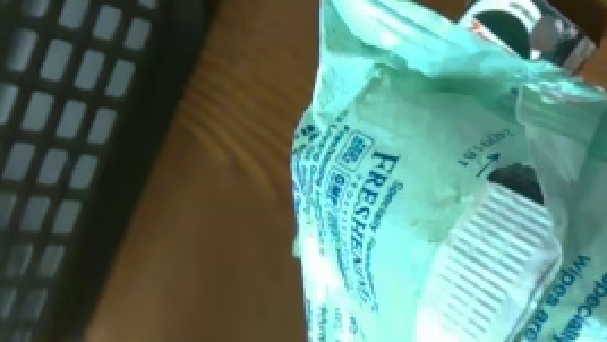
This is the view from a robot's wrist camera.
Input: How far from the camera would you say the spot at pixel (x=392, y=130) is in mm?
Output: Judging by eye, the spot at pixel (x=392, y=130) is 99 millimeters from the camera.
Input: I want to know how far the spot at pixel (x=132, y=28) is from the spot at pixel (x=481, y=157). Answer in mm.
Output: The estimated distance from the spot at pixel (x=481, y=157) to the spot at pixel (x=132, y=28) is 490 millimeters.
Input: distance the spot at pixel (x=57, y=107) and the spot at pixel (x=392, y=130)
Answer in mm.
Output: From the spot at pixel (x=57, y=107) to the spot at pixel (x=392, y=130) it is 472 millimeters.
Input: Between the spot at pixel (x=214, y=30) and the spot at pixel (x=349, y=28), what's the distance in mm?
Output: Measured point to point, the spot at pixel (x=214, y=30) and the spot at pixel (x=349, y=28) are 469 millimeters apart.
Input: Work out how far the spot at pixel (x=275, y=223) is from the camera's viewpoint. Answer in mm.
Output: From where the picture was taken, the spot at pixel (x=275, y=223) is about 476 millimeters away.
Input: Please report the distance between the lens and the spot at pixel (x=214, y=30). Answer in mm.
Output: The range from the camera to the spot at pixel (x=214, y=30) is 578 millimeters.
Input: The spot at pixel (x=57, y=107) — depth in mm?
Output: From the viewpoint of this photo, the spot at pixel (x=57, y=107) is 538 millimeters away.
